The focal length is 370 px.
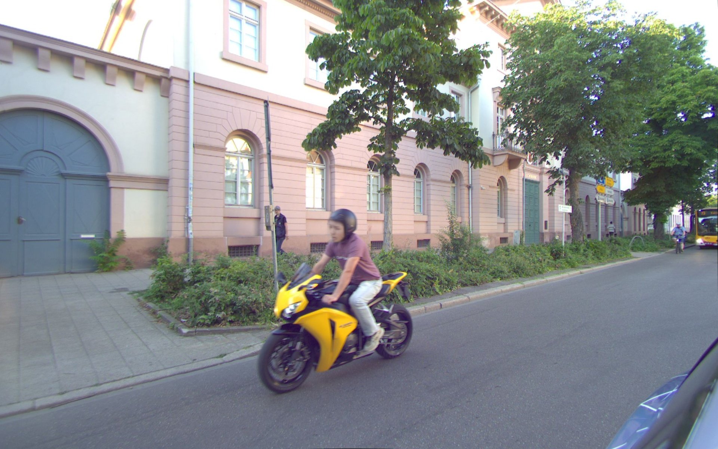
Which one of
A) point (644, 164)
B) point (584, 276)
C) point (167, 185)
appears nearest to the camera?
point (167, 185)

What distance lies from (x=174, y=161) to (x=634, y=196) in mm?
33476

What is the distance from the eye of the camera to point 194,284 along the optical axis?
7.31 metres

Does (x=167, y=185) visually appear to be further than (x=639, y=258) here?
No

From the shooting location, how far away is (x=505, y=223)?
2282 centimetres

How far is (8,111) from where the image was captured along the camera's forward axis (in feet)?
28.5

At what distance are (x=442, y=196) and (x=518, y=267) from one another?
8452 mm

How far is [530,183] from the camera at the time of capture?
2636 centimetres

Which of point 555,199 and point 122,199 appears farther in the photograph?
point 555,199

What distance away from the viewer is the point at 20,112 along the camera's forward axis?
29.0 feet

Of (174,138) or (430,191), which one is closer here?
(174,138)

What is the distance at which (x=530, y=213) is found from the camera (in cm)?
2629

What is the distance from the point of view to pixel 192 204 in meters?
10.8

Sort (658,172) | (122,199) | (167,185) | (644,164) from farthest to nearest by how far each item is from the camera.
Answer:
(658,172), (644,164), (167,185), (122,199)

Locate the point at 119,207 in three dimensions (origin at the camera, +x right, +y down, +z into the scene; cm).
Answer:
(-631, -32, 997)

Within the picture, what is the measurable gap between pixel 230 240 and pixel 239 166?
247cm

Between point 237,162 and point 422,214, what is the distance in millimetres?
9457

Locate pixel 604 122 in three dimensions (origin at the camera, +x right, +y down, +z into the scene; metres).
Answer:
(11.18, -4.20, 16.55)

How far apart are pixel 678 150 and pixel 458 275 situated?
24090 mm

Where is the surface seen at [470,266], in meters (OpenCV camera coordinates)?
(3.35, 1.29, 10.75)

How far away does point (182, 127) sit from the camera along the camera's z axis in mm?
10669

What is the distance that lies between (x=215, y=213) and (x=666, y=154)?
28612 millimetres

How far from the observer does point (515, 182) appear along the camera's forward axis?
76.5ft
